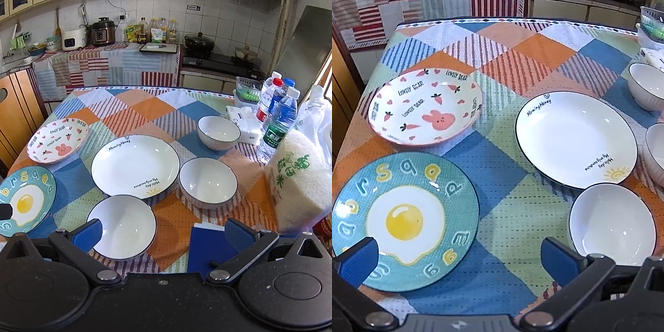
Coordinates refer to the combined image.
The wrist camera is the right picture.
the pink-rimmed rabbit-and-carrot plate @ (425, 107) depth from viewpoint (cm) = 46.3
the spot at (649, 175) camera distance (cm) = 37.9
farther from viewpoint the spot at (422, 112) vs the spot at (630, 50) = spot at (630, 50)
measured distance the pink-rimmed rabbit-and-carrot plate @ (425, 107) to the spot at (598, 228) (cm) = 34.5
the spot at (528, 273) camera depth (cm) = 31.0
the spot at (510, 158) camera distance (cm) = 41.1
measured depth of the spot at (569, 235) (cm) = 28.2
